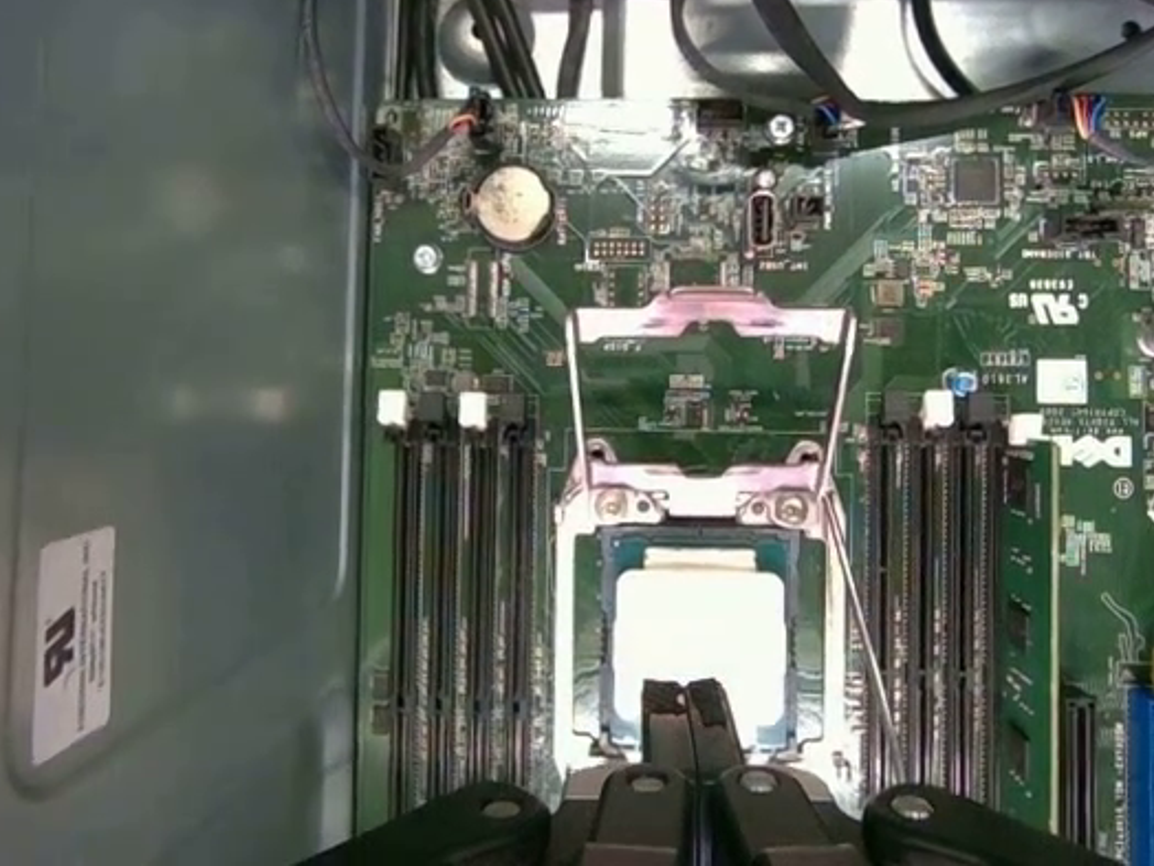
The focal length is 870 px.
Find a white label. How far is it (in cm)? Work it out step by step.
Location: (75, 646)
Opposite edges: (69, 747), (80, 534)
Span in the image = √((80 − 69)² + (747 − 534)²) = 213 px
Actual span ≈ 3.0 cm
Depth = focal length × actual span / span in the image = 870 × 3.0 / 213 = 12.3 cm
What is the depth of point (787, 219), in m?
0.232
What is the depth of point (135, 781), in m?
0.139
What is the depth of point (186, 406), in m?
0.153
